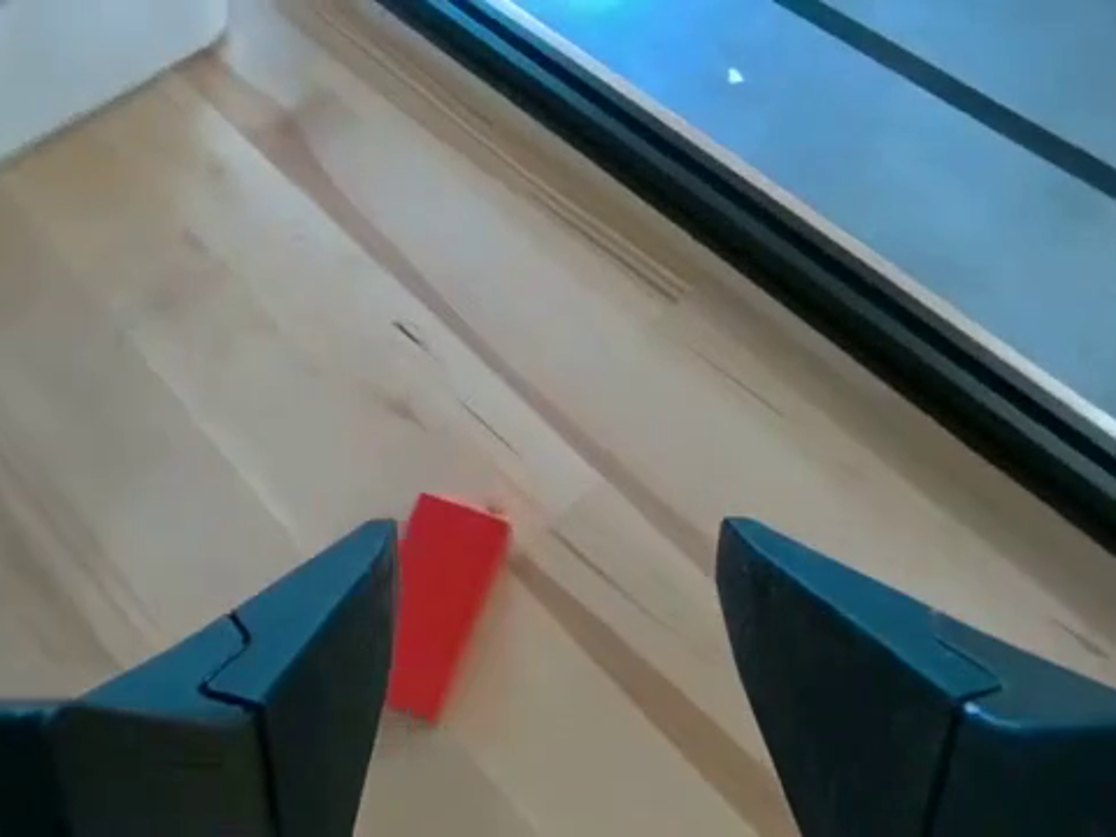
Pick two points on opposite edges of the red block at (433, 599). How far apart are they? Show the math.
Real size ≈ 6.1 cm
Endpoints: (393, 708), (468, 508)
Size in pixels = √((468 - 393)² + (708 - 508)²) = 214 px
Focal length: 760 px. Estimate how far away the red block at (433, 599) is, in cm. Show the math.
Depth = focal length · real size / size in pixels = 760 · 6.1 / 214 = 21.7 cm
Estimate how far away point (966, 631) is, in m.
0.071
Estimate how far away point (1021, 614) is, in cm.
23.2
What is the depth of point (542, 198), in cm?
30.8
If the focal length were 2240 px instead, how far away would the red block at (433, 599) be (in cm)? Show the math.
Depth = focal length · real size / size in pixels = 2240 · 6.1 / 214 = 63.9 cm
